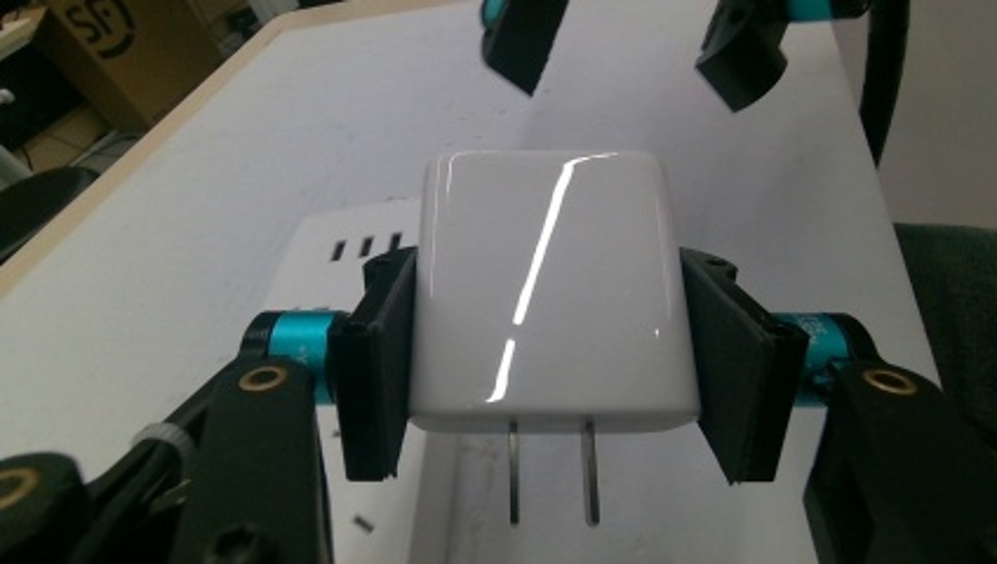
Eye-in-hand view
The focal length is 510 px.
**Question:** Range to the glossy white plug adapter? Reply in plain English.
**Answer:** In camera coordinates, the glossy white plug adapter has a depth of 8 cm.

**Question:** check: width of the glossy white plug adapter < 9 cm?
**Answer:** Yes.

